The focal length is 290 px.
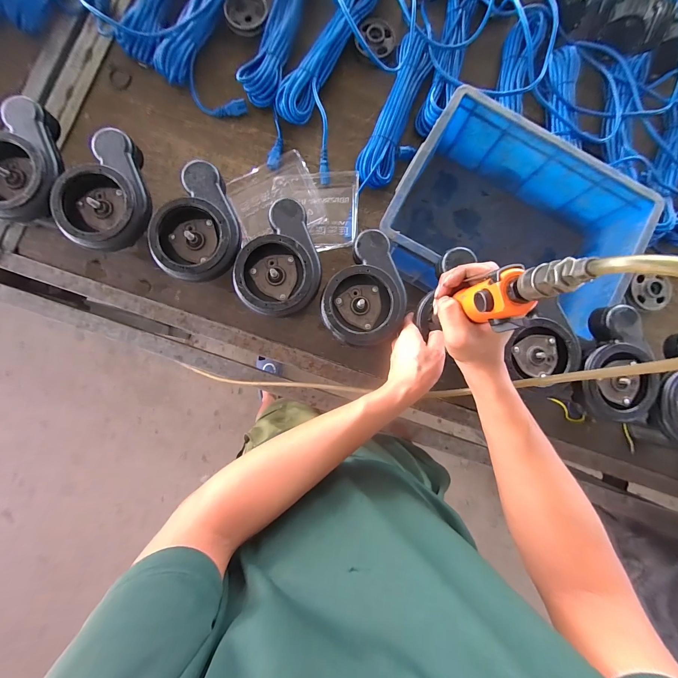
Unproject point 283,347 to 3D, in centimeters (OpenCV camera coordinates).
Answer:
(-11.2, 1.6, 59.5)

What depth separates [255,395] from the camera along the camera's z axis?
1.397 meters

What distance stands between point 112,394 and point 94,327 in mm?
1038

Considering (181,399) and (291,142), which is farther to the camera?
(181,399)

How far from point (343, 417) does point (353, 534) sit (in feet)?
0.365

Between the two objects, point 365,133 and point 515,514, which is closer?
point 515,514

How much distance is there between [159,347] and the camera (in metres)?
0.581

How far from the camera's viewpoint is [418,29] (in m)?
0.597

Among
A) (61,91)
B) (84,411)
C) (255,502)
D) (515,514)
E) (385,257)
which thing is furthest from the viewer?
(84,411)

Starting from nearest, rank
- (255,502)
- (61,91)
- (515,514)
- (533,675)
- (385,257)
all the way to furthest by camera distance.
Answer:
(533,675) < (255,502) < (515,514) < (385,257) < (61,91)

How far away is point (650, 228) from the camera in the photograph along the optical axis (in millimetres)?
493

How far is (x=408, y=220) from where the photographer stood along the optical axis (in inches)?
25.13

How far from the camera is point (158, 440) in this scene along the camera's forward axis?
4.346ft

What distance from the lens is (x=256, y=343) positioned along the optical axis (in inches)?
23.28

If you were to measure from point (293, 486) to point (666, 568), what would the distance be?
33.70 inches

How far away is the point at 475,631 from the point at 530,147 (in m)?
0.683

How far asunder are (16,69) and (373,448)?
1.079 meters

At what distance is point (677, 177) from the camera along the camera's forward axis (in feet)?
2.069

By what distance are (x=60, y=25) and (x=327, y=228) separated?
2.356 feet

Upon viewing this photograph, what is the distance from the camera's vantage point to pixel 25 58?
64.0 cm

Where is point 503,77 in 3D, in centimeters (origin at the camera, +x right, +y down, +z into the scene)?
(35.7, -56.8, 64.0)

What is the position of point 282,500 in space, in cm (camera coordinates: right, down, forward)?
(-5.5, 15.7, 28.5)

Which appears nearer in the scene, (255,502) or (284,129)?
(255,502)
